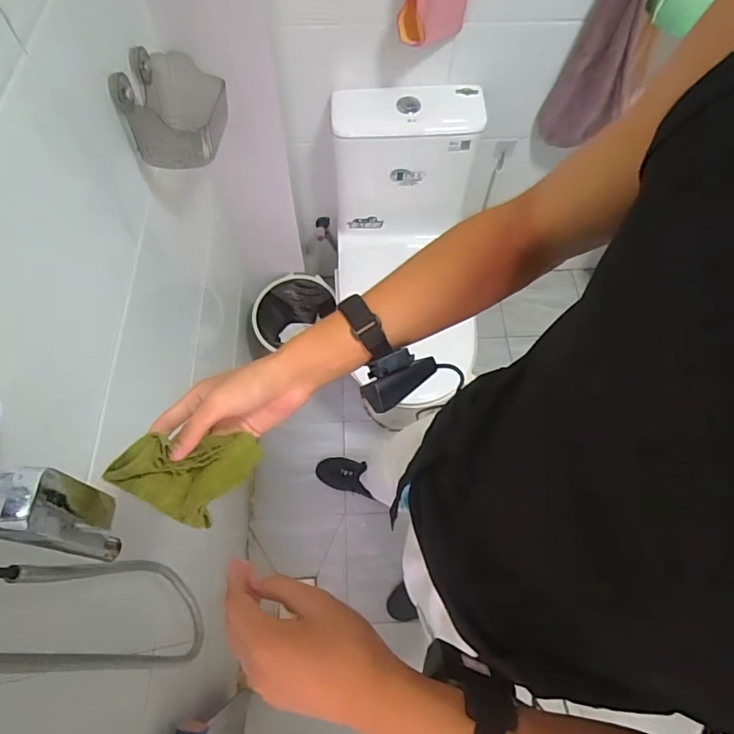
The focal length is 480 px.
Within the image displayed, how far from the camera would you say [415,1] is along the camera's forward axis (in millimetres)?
981

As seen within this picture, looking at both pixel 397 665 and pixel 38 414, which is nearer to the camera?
pixel 397 665

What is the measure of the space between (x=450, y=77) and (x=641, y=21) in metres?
0.449

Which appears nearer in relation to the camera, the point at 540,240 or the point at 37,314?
the point at 540,240

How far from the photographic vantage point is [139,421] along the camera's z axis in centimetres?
123.4

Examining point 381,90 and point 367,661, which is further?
point 381,90

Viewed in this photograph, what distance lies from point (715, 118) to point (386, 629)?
4.687 feet

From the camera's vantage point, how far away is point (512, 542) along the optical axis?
1.228ft

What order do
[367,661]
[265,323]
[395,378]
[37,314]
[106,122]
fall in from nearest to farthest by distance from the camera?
[367,661]
[395,378]
[106,122]
[37,314]
[265,323]

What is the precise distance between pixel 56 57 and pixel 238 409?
91.5 centimetres

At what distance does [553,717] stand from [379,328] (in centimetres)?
32.6

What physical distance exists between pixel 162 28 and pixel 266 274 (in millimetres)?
643

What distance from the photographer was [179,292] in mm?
1285

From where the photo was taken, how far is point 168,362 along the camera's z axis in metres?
1.288

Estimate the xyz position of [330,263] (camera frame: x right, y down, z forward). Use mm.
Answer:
(-143, -408, 1896)

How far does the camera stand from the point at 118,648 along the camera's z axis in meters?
0.657

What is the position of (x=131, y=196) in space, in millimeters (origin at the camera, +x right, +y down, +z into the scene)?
(-520, -377, 1059)

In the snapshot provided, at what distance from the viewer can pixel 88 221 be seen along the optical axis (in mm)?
1033

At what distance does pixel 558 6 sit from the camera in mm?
1101

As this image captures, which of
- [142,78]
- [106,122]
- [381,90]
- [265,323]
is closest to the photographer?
[142,78]

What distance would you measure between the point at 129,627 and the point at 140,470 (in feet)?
1.486

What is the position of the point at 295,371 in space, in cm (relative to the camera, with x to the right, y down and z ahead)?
(-6.5, 0.4, 43.1)

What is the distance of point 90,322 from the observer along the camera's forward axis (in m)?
1.125
